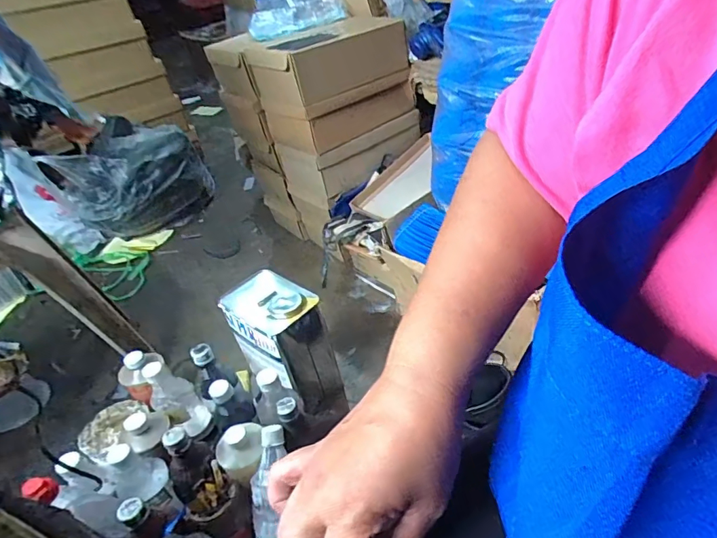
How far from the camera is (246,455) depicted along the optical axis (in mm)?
701

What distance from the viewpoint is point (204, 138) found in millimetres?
2002

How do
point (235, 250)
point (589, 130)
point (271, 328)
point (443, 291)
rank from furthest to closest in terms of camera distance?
1. point (235, 250)
2. point (271, 328)
3. point (443, 291)
4. point (589, 130)

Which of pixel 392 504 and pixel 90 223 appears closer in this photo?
pixel 392 504

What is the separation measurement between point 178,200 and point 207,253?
23.5cm

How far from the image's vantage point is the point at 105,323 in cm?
92.8

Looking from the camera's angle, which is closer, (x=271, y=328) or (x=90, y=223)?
(x=271, y=328)

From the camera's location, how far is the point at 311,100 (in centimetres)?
97.1

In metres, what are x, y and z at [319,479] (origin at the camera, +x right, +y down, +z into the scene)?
(-0.019, 0.110, 0.245)

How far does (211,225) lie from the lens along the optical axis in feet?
4.823

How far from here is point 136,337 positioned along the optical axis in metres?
0.975

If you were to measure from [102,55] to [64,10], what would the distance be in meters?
0.164

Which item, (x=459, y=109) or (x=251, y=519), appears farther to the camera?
(x=459, y=109)

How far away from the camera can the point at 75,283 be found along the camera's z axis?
2.914 ft

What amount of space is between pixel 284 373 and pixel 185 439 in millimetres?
179

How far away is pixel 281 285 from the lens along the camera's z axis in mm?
839

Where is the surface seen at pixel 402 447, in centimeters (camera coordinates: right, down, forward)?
(2.3, 9.3, 23.7)

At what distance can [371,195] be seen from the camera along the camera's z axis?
113.2 cm

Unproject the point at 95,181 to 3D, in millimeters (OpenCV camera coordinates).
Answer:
(-693, -233, 1365)

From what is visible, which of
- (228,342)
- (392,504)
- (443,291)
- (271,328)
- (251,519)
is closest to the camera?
(392,504)

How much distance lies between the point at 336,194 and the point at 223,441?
0.601m

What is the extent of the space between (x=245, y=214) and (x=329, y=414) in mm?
806

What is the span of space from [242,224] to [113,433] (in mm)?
752
